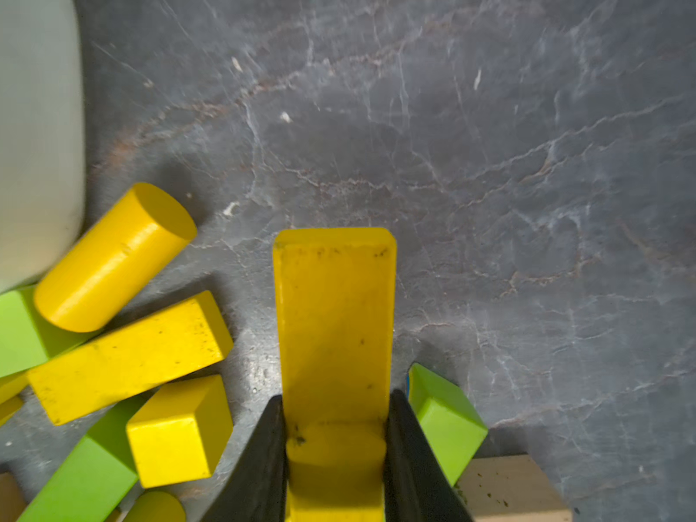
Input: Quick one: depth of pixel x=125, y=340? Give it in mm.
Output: 126 mm
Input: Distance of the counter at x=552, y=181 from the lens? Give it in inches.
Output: 5.5 in
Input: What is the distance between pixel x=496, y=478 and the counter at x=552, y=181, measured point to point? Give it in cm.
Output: 13.4 cm
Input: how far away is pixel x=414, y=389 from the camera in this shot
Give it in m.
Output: 0.140 m
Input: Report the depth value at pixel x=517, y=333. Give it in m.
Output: 0.151 m
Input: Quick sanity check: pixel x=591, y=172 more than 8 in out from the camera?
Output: no
